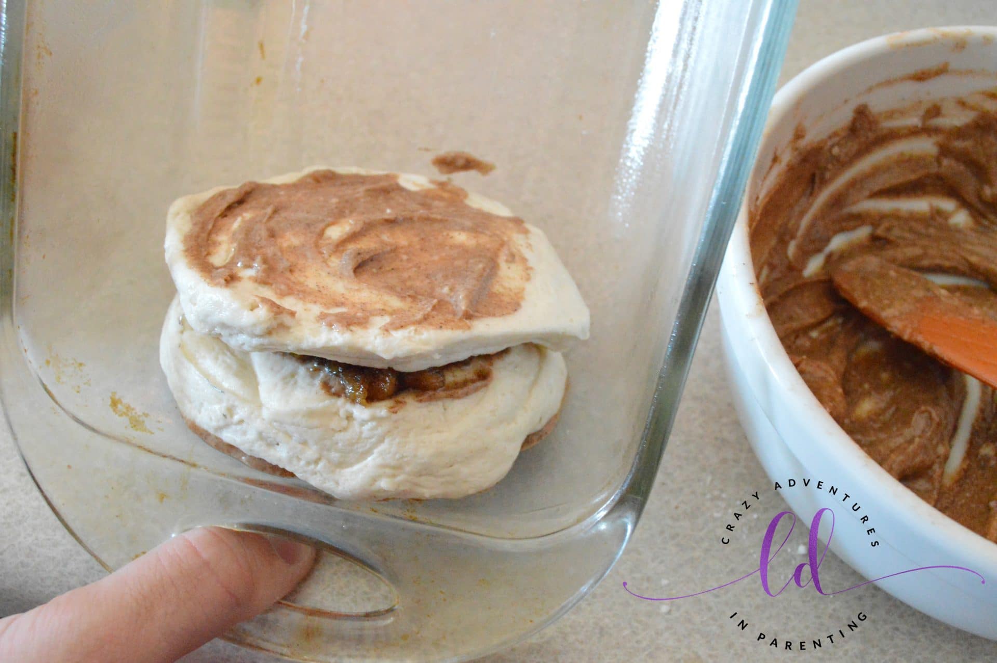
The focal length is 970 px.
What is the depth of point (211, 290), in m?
0.197
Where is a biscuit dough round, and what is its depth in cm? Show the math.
Location: (377, 334)
Edges: (171, 274), (586, 307)
Apparent span = √((586 − 171)² + (307 − 274)²) = 416 px
Physical span ≈ 8.7 cm
Distance = focal length × physical span ÷ apparent span = 970 × 8.7 ÷ 416 = 20.3 cm
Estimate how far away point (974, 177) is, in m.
0.294
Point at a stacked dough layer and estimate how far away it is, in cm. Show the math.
Location: (373, 315)
Edges: (178, 294), (564, 369)
Apparent span = √((564 − 178)² + (369 − 294)²) = 393 px
Physical span ≈ 8.5 cm
Distance = focal length × physical span ÷ apparent span = 970 × 8.5 ÷ 393 = 21.0 cm
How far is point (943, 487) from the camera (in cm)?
25.0
